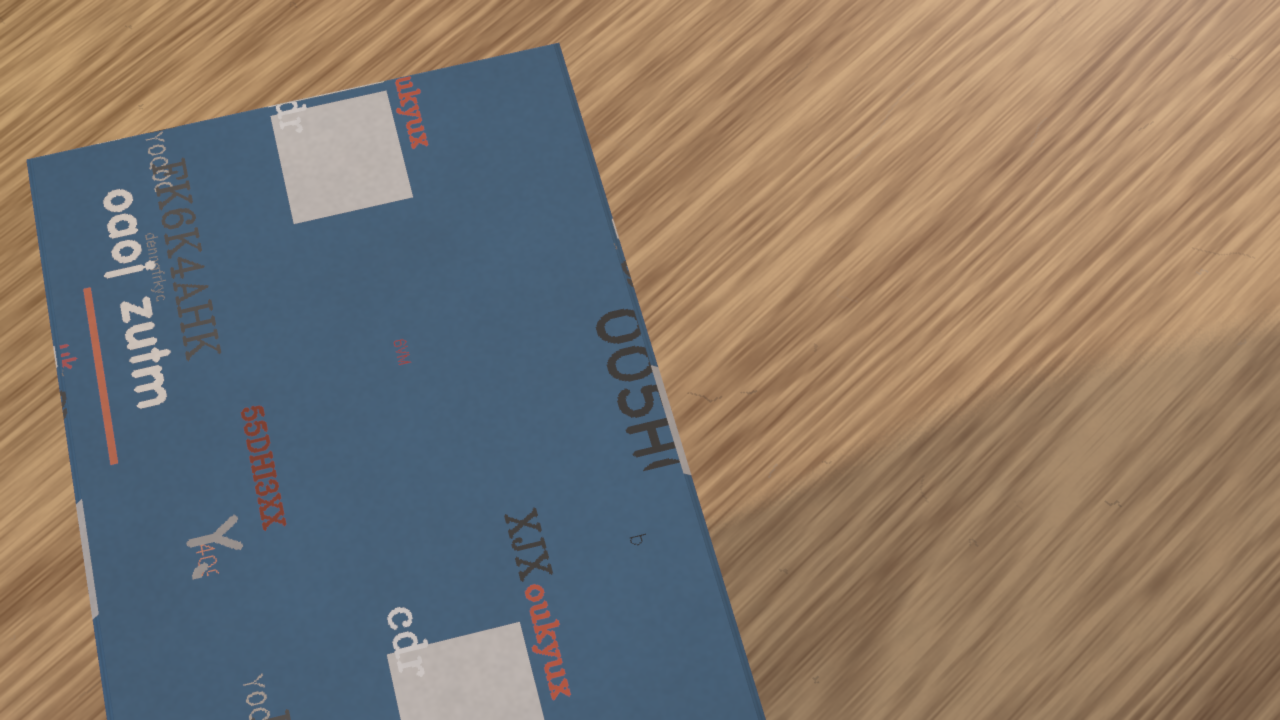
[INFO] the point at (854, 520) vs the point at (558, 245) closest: the point at (558, 245)
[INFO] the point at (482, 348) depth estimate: 0.237 m
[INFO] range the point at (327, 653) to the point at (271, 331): 0.037 m
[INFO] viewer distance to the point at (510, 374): 0.235 m
